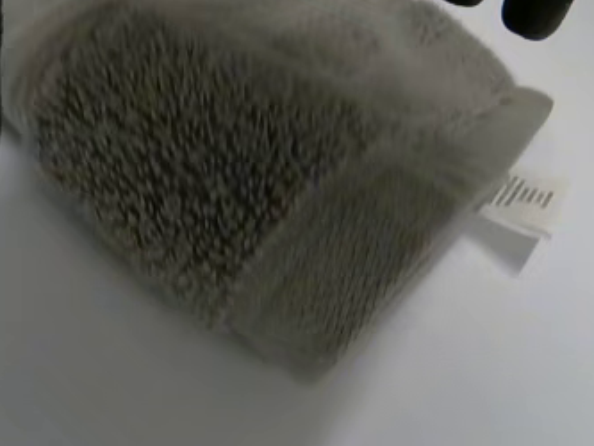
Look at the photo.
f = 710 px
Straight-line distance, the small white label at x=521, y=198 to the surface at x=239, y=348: nineteen centimetres.
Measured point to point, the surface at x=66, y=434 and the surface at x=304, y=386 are nine centimetres apart.
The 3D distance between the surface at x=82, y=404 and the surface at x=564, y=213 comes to twenty-seven centimetres.
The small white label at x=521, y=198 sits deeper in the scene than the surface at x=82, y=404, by thirteen centimetres.
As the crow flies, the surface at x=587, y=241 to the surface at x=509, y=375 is ten centimetres.
